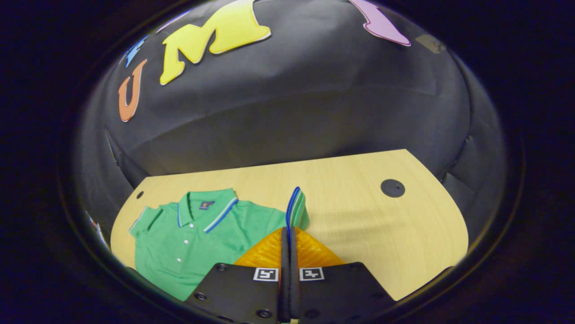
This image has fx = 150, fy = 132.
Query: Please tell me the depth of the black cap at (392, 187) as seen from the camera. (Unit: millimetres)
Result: 226 millimetres
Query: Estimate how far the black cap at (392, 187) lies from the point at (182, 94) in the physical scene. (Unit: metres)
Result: 0.540 metres
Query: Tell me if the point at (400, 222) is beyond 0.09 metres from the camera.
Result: yes
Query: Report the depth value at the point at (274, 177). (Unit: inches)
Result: 13.0 inches
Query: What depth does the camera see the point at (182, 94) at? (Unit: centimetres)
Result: 24.7 centimetres
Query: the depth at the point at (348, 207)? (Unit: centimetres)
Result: 21.8 centimetres
